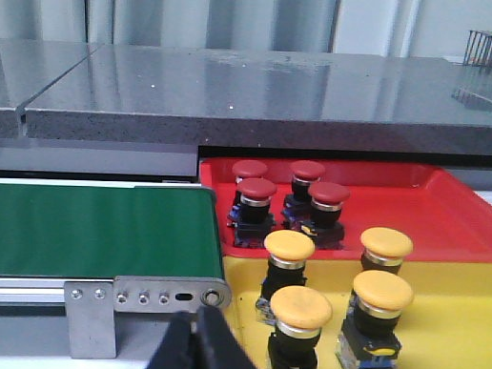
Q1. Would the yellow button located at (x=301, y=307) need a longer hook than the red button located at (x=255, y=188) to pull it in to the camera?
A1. no

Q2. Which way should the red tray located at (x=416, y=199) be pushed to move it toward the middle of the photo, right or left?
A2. left

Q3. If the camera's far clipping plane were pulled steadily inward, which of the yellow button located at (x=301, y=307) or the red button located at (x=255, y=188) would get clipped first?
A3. the red button

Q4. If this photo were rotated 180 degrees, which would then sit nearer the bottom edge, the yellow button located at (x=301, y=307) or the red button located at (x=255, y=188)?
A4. the red button

